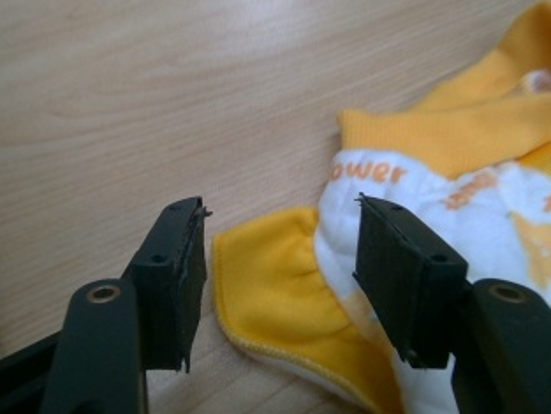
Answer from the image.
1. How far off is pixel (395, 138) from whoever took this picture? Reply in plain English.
Estimated at 13.3cm.
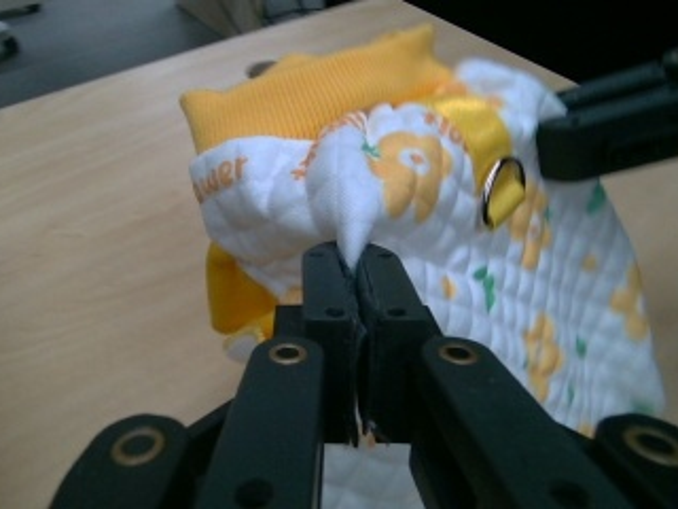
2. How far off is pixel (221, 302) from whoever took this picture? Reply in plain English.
Estimated at 16.6cm.
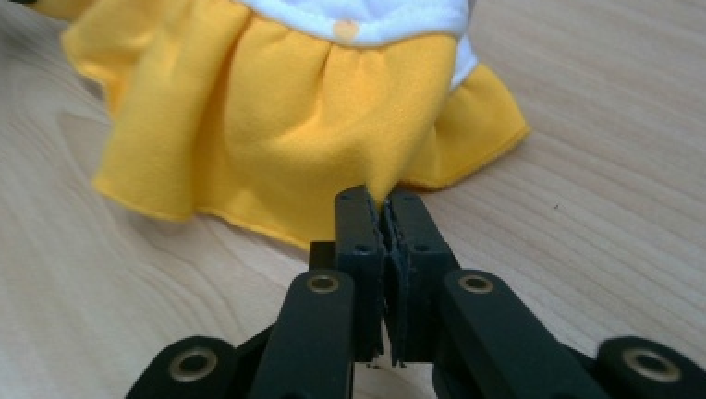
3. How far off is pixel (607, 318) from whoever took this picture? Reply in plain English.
Estimated at 12.2cm.
